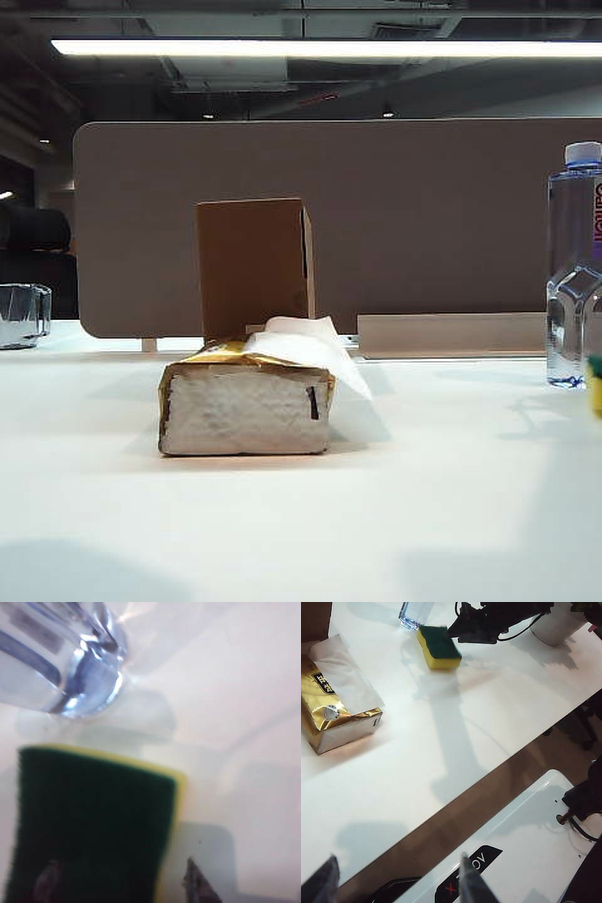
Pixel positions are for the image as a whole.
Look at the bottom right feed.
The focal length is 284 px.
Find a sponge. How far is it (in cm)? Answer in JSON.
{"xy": [438, 648], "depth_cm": 61.5}
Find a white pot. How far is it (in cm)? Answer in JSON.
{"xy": [559, 625], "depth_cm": 83.3}
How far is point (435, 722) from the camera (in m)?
0.537
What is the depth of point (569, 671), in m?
0.869
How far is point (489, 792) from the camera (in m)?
1.524
